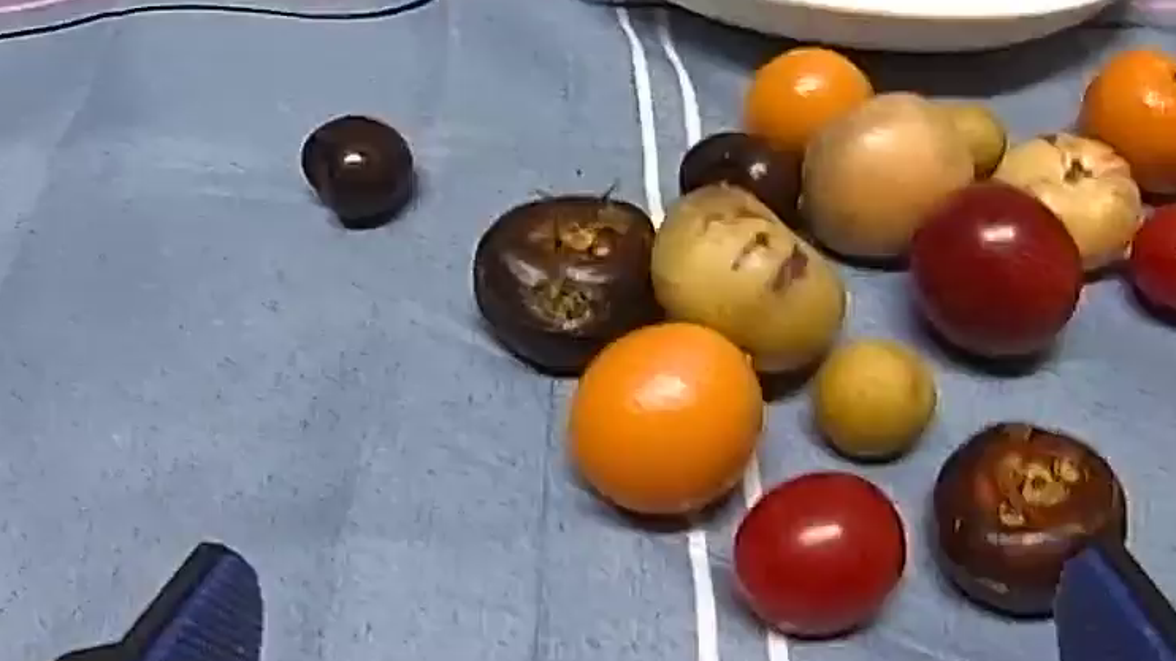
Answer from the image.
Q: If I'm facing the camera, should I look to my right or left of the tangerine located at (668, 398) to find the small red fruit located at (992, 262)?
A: Left
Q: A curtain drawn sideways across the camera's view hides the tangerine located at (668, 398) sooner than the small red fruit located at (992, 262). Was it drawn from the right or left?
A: Left
